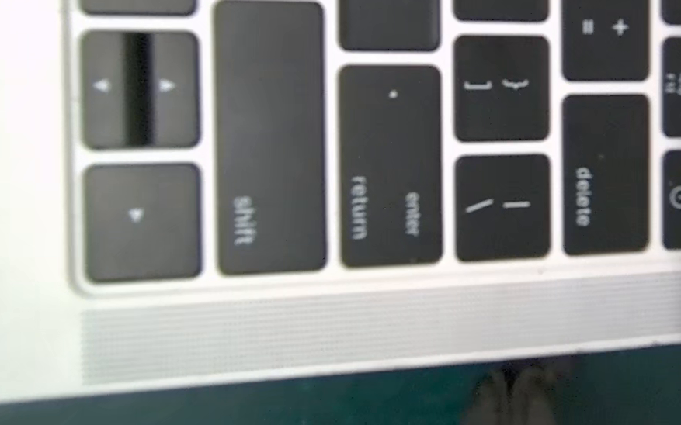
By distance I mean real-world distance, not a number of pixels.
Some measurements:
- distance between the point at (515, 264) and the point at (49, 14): 81 mm
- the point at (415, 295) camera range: 92 mm
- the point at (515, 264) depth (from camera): 89 mm
